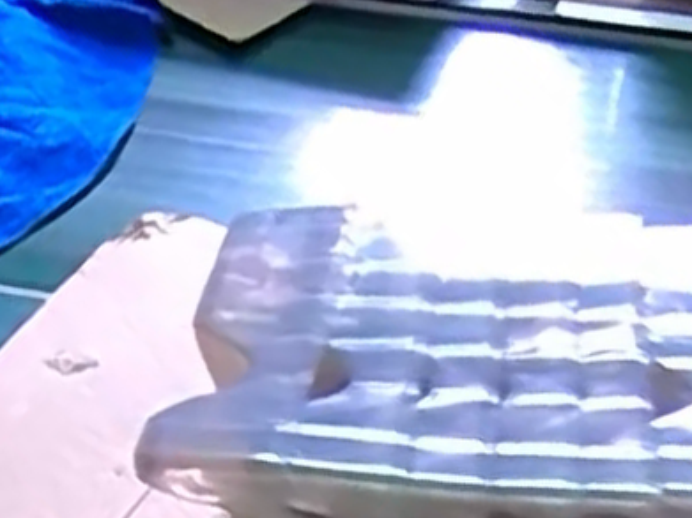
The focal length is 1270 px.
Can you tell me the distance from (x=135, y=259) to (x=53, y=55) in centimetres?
23.3

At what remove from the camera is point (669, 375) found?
527 millimetres

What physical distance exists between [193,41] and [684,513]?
58.4 centimetres

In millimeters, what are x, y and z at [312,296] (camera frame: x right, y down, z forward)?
(-15, 17, 579)

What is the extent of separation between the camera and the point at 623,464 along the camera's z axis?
48.9 cm

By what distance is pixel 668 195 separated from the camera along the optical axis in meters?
0.88

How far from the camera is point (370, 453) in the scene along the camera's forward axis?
506 millimetres

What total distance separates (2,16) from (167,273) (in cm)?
29.7

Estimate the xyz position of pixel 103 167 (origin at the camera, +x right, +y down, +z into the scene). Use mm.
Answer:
(-161, -61, 858)

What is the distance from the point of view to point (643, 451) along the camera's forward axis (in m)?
0.49

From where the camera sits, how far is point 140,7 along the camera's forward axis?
3.123 feet

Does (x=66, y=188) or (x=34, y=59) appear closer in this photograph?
(x=66, y=188)

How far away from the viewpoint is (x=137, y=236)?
78.9 cm

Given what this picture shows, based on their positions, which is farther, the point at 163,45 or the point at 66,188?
the point at 163,45

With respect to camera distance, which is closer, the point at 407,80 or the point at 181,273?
the point at 181,273

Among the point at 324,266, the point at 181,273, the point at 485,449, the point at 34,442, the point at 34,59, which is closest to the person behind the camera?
the point at 485,449

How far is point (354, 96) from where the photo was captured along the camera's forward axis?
2.982 ft

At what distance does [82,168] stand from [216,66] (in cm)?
14.0

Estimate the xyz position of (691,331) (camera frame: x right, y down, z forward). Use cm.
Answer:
(14.9, 3.1, 54.0)

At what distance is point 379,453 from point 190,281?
28.4 centimetres

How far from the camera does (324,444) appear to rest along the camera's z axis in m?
0.51

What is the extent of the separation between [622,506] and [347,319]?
0.487 feet

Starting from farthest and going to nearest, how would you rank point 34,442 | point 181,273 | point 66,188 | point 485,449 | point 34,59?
point 34,59, point 66,188, point 181,273, point 34,442, point 485,449
